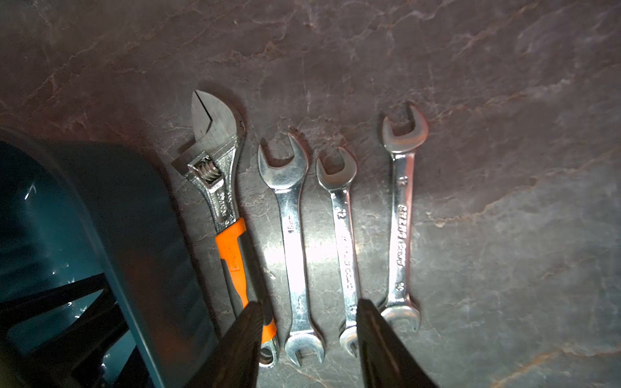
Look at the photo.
Need depth of the orange-handled adjustable wrench at 232,249 from the camera.
around 15.6 centimetres
By how much, and which way, is the orange-handled adjustable wrench at 232,249 off to the side of the gripper?
left: 5.4 centimetres
